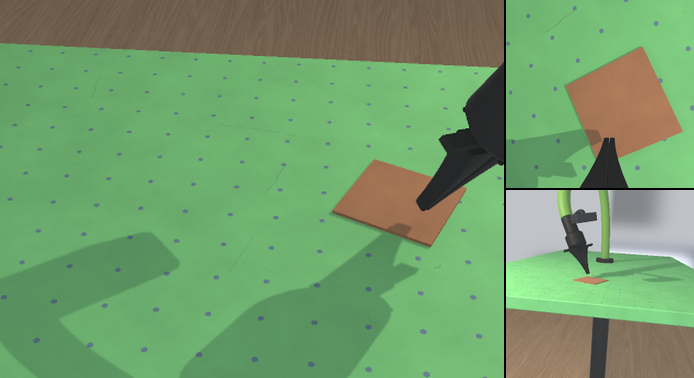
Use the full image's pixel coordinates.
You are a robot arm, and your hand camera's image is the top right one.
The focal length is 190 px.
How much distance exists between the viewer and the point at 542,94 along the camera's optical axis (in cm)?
19.8

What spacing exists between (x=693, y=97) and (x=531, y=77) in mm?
153

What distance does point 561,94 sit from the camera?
0.19 meters

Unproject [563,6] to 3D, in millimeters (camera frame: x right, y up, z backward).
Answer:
(-35, 84, -191)

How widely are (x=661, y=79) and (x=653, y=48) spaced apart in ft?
0.09

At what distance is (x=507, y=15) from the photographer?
0.693 feet

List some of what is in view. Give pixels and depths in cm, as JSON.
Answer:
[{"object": "tile", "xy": [624, 105], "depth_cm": 16.9}]

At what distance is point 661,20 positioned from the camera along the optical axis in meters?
0.16

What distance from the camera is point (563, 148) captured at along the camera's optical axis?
0.626 feet

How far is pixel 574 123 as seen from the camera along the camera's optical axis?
18.7 cm

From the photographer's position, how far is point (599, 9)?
17.9 centimetres

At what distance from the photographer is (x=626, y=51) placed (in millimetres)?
171

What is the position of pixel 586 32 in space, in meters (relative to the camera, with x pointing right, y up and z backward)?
(-0.012, 0.057, -0.183)
